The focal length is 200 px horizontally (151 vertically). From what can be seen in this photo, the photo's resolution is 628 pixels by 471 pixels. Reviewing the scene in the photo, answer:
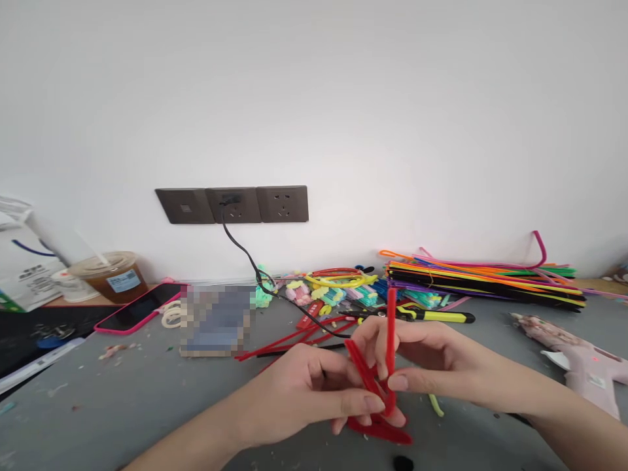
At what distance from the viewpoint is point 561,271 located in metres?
0.379

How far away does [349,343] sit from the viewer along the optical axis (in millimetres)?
174

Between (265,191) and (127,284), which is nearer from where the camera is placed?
(265,191)

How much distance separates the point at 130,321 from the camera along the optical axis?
42.6 cm

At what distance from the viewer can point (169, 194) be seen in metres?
0.339

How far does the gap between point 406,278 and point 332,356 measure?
20.7cm

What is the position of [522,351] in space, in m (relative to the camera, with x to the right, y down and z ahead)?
(0.273, 0.202, 0.274)

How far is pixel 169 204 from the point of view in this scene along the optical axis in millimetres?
347

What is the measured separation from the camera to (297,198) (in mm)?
343

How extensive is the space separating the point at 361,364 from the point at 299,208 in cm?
28.4

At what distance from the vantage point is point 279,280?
16.63 inches

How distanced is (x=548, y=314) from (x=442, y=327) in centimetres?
31.4

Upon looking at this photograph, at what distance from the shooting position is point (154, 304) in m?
0.457

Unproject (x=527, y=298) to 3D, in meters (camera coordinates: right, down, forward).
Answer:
(0.352, 0.137, 0.346)

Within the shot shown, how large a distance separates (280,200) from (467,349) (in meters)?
0.321

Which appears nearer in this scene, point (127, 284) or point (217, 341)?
point (217, 341)

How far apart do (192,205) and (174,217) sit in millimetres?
48

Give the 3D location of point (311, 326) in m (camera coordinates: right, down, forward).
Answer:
(-0.004, 0.187, 0.315)

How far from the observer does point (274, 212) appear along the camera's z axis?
359 mm

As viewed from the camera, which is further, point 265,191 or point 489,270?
point 489,270

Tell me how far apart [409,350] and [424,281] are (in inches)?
6.35
